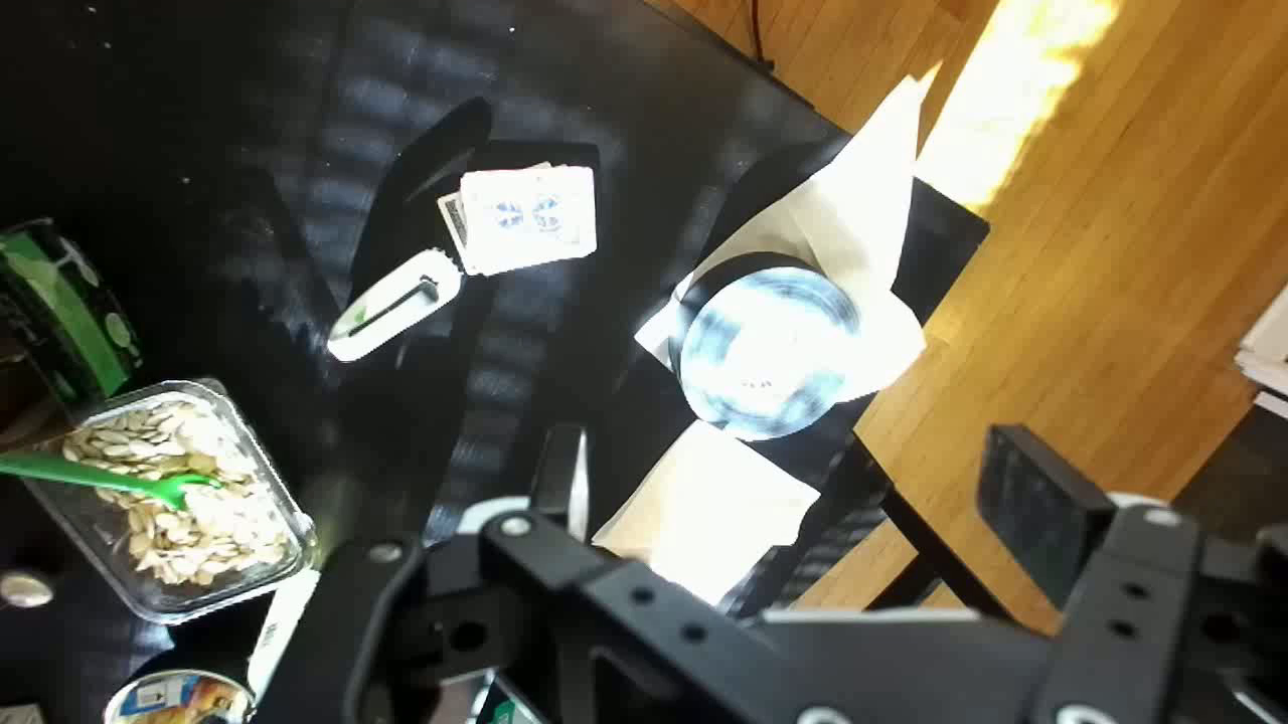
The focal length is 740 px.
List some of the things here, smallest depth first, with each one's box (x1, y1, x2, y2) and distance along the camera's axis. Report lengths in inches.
- green black package: [0, 219, 141, 419]; 18.2 in
- clear plastic container: [24, 380, 316, 624]; 21.2 in
- green plastic spoon: [0, 451, 221, 511]; 21.4 in

